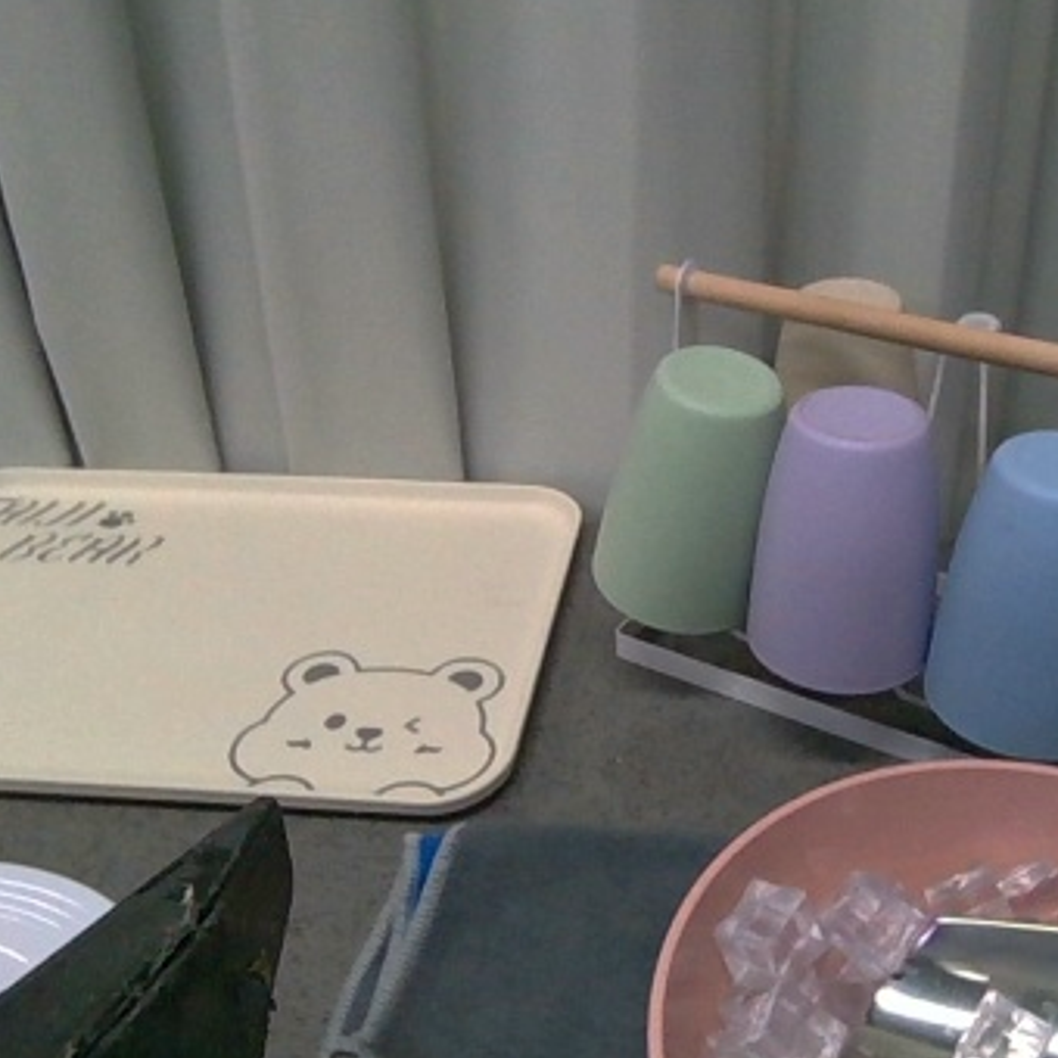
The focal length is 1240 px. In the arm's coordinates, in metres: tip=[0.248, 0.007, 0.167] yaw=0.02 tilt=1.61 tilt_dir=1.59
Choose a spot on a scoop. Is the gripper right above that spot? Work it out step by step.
Scoop: at (1043, 1040)
Where the gripper would land: below the image
Error right in the image ~ 0.084 m
Error up in the image ~ 0.143 m
Image right, in the arm's axes = (cos(yaw), sin(yaw)) = (cos(0.02), sin(0.02)) = (1.000, 0.020)
Image up, in the arm's axes = (-sin(yaw), cos(yaw)) = (-0.020, 1.000)
Move = error right * image right + error up * image up = 0.084 * (1.000, 0.020) + 0.143 * (-0.020, 1.000) = (0.081, 0.145) m
Target = tip + move = (0.248, 0.007) + (0.081, 0.145) = (0.329, 0.152) m
Length of the move = sqrt(0.081**2 + 0.145**2) = 0.166 m
Lined up (within 0.02 m)? 0.166 >= 0.02, so no
